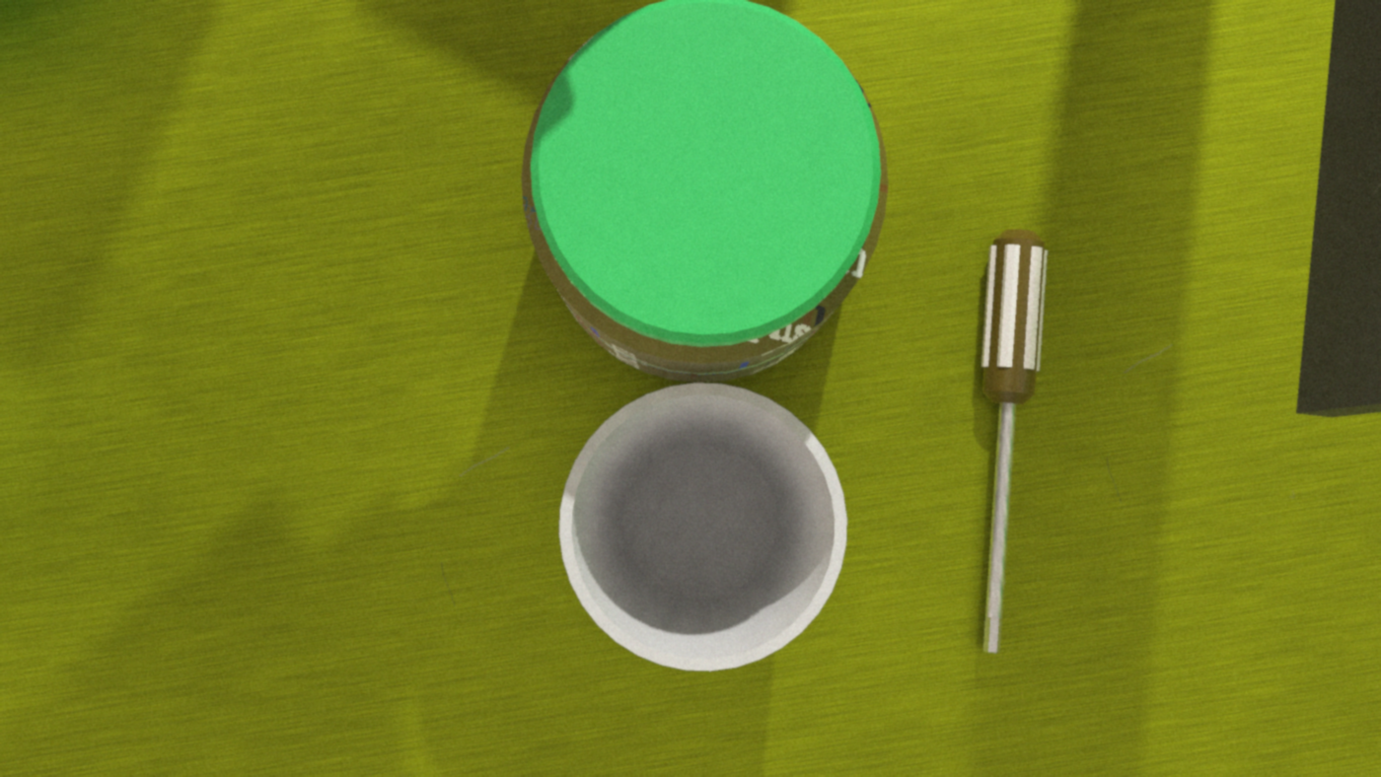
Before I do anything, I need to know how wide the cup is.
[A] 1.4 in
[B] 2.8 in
B
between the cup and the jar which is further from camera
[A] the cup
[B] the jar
A
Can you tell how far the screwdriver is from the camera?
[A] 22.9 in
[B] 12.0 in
A
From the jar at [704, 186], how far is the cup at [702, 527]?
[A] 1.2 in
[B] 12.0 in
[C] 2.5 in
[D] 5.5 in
D
